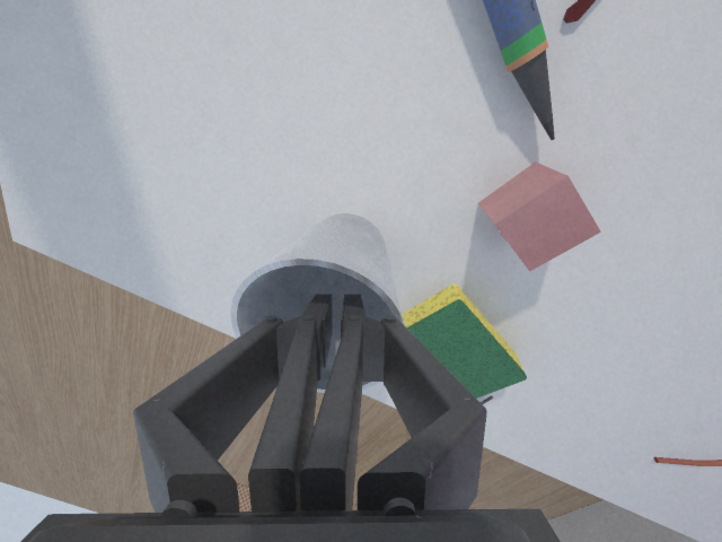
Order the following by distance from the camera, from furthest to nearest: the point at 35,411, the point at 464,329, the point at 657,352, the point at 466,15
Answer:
the point at 35,411 > the point at 657,352 > the point at 464,329 > the point at 466,15

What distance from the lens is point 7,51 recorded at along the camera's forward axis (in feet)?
0.562

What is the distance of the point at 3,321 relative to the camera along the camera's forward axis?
4.534 feet

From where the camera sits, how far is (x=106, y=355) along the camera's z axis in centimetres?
142.5

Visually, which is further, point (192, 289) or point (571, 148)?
point (192, 289)

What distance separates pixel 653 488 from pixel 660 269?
1.046 feet

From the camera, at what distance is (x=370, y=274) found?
0.394 ft

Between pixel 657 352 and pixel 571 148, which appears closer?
pixel 571 148

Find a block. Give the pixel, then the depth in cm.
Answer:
[539, 215], 14.6 cm

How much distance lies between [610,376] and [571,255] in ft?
0.453

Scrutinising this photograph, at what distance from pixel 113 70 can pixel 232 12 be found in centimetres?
8.6

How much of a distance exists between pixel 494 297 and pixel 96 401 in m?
2.362

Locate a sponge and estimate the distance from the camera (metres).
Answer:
[465, 342], 0.212 metres

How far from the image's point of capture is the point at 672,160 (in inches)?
6.29

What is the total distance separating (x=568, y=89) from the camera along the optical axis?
0.149 metres

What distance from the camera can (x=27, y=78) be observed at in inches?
7.01

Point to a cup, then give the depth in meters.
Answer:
(300, 283), 0.197 meters

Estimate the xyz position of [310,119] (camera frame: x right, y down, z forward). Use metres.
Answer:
(-0.031, -0.093, 0.171)

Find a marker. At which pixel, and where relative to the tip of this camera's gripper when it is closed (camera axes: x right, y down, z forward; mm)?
(525,52), offset (89, -126, -30)

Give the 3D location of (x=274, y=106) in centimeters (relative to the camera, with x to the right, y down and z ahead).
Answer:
(-5.2, -10.0, 17.0)

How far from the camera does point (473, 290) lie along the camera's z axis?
0.719 feet
